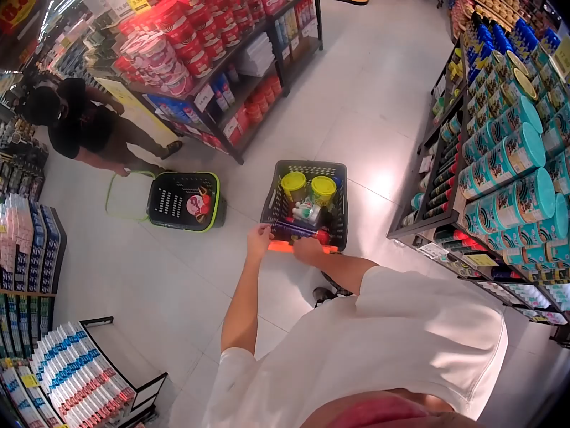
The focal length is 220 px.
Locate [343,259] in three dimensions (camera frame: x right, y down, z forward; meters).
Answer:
(0.152, 0.119, 0.550)

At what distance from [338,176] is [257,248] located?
2.478 ft

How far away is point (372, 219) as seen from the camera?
1491mm

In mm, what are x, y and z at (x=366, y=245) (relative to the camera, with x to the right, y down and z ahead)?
(567, 220, 1455)

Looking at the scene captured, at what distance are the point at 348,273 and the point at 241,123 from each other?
4.602 feet

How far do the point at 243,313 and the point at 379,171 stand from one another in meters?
1.448

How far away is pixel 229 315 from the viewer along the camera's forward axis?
460 mm

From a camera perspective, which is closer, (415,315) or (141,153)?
(415,315)

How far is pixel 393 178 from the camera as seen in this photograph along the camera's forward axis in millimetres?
1515

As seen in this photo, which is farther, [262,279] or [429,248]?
[262,279]

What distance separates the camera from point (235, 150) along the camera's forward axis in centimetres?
151.7

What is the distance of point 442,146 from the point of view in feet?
3.362

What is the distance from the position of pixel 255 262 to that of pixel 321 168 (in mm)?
779

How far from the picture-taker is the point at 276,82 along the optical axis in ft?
5.021

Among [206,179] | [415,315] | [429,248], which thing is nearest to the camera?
[415,315]

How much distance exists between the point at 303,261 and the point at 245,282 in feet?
0.652

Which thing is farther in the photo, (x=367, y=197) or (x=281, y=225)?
(x=367, y=197)

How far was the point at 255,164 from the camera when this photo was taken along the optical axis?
1805 millimetres

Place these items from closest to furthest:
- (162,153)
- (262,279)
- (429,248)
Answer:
(429,248)
(262,279)
(162,153)

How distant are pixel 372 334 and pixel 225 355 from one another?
0.288 m

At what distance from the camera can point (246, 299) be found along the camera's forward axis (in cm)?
49.9

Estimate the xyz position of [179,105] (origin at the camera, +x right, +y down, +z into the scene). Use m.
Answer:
(-0.619, -0.637, 1.083)

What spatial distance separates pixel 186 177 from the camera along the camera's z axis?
4.521ft
